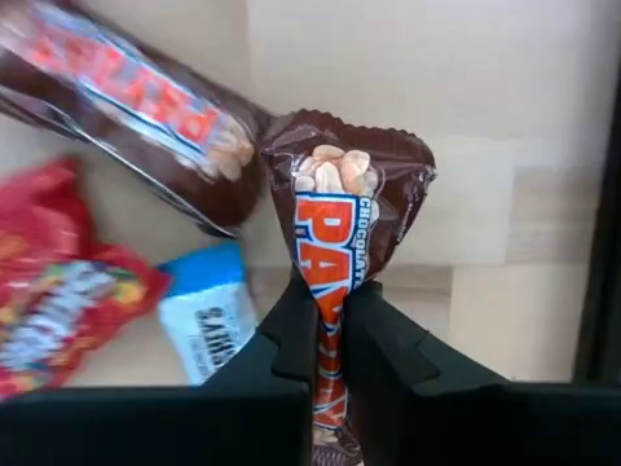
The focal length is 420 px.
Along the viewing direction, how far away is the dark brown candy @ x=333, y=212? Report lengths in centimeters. 8.9 cm
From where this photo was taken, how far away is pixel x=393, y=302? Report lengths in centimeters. 15.1 cm
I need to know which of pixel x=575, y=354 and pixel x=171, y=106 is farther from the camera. pixel x=575, y=354
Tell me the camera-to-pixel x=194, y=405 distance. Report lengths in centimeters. 3.5 cm
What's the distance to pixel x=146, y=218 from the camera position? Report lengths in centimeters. 14.2 cm
